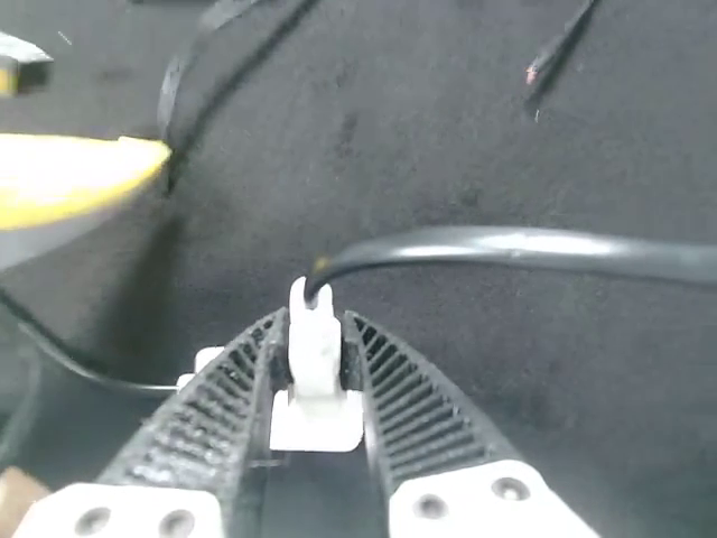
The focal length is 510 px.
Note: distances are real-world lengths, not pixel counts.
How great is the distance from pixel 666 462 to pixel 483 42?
0.147 m

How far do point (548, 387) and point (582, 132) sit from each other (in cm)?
8.4

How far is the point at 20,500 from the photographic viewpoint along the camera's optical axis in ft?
0.544

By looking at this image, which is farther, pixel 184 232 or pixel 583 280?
pixel 184 232

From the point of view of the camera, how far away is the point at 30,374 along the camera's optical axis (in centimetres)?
18.0

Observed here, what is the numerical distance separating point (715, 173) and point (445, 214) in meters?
0.084

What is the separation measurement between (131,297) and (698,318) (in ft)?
0.600

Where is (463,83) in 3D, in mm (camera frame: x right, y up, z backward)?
(39, 63, -181)

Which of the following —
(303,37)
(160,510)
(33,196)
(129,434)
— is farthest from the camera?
(303,37)

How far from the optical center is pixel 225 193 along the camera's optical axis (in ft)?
0.611

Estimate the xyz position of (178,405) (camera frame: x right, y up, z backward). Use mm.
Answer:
(-32, -26, -94)

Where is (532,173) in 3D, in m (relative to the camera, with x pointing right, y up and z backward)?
(0.060, 0.029, -0.168)

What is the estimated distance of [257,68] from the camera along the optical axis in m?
0.197

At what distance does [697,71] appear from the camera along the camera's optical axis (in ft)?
0.549

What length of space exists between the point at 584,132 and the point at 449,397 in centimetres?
11.5

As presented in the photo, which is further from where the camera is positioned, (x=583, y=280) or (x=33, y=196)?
(x=583, y=280)

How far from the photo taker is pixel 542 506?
2.91 inches

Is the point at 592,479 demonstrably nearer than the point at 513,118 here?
Yes

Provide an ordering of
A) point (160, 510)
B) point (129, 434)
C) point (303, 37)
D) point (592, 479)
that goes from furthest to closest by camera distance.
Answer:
1. point (303, 37)
2. point (129, 434)
3. point (592, 479)
4. point (160, 510)

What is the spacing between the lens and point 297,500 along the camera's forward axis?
6.12 inches

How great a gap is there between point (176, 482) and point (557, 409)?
0.113 metres

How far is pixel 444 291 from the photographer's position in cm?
16.4

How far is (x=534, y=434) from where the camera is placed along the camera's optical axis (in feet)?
0.489
